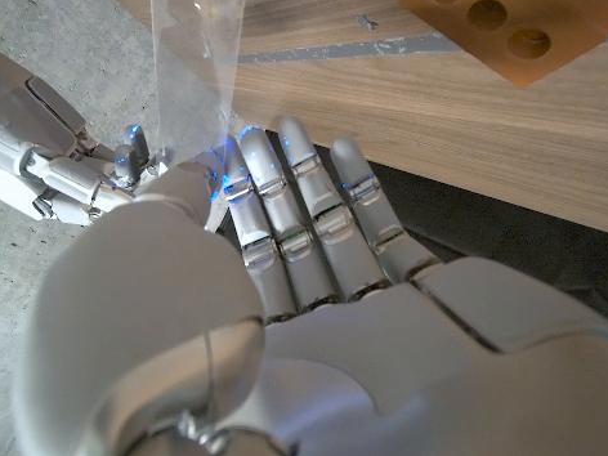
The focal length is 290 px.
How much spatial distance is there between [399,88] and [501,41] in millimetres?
158

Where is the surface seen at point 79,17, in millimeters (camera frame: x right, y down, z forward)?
(-496, -425, 601)

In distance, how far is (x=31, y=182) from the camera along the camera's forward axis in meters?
0.191

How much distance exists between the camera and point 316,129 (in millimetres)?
600

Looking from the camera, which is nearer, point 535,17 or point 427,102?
point 535,17

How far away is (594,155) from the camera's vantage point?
272 mm

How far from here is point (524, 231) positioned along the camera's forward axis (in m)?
0.417

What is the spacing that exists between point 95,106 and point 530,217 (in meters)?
0.888

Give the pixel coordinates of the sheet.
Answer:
(196, 56)

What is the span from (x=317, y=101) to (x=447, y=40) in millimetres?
255

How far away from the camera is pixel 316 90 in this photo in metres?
0.455

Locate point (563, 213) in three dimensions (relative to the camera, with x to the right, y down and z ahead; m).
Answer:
(0.305, -0.015, 0.370)

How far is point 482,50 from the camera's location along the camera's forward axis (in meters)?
0.197

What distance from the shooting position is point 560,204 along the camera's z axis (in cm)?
35.7

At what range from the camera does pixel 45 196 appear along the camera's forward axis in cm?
20.3

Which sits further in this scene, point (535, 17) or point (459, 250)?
point (459, 250)

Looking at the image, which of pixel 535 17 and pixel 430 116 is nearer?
pixel 535 17

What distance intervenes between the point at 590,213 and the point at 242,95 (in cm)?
64.1
